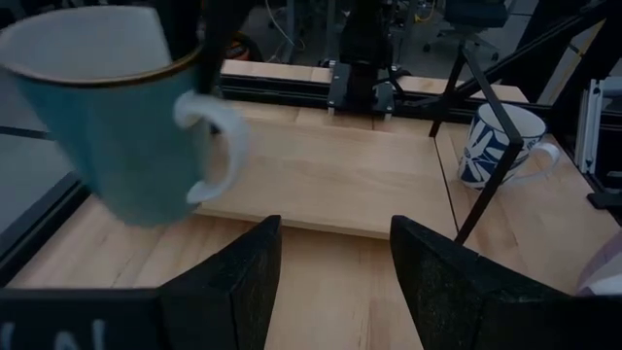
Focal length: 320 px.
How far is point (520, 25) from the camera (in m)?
3.403
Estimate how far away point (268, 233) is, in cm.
8.9
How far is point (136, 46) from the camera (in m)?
0.194
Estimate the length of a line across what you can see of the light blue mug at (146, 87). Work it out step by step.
Real span ~ 9.0 cm
Edge pixels: (62, 148), (198, 50)
Span in the image = sqrt((198 - 62)**2 + (148 - 50)**2) = 168 px
